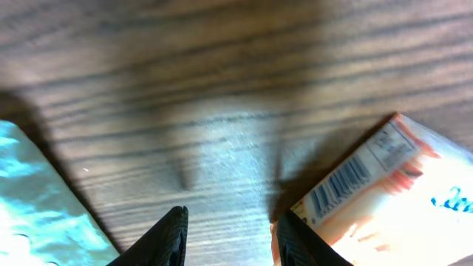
Gripper-to-packet seen at (386,209) alignment offset, please. (Unit: millimetres) Positive means right and down. (+50, -16)
